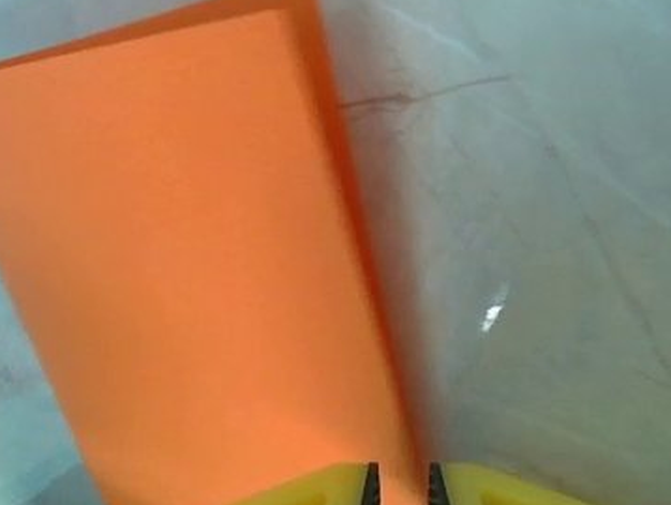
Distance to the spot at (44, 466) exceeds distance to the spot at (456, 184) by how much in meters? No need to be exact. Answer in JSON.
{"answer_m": 0.13}
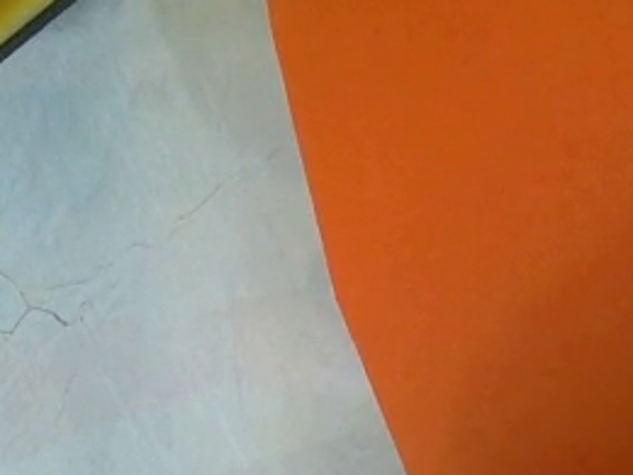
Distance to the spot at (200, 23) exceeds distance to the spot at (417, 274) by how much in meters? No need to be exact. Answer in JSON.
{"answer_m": 0.02}
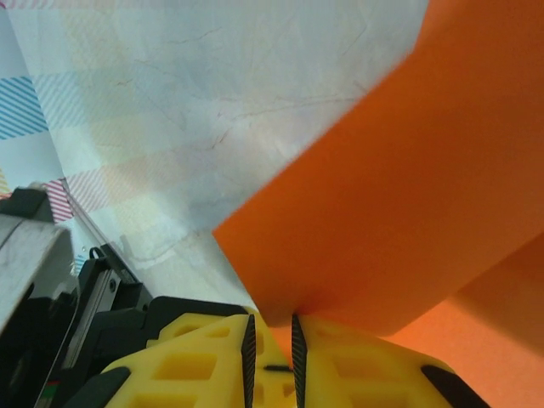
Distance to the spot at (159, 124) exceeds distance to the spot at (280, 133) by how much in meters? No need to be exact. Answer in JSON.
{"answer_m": 0.08}
